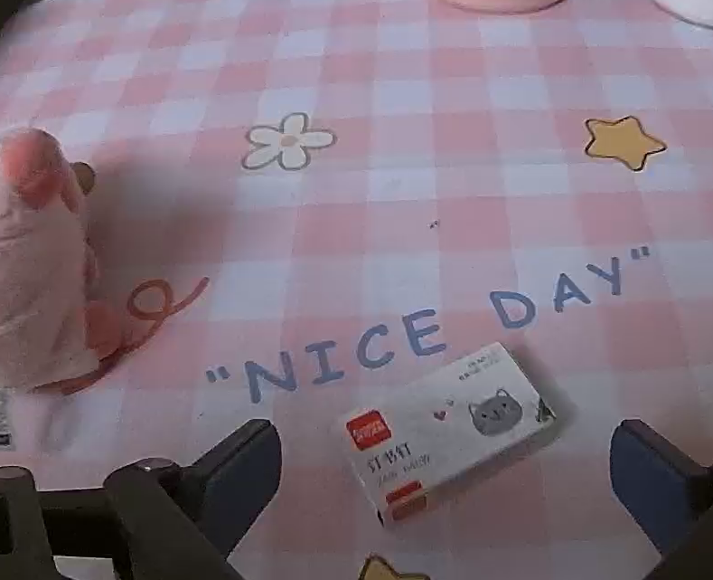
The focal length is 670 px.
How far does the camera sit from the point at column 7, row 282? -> About 18.5 cm
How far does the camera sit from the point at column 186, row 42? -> About 35.8 cm
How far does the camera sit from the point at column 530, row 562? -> About 17.2 cm
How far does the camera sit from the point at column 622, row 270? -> About 22.8 cm
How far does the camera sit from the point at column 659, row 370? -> About 20.2 cm
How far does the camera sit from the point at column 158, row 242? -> About 26.4 cm
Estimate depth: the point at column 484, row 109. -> About 29.0 cm
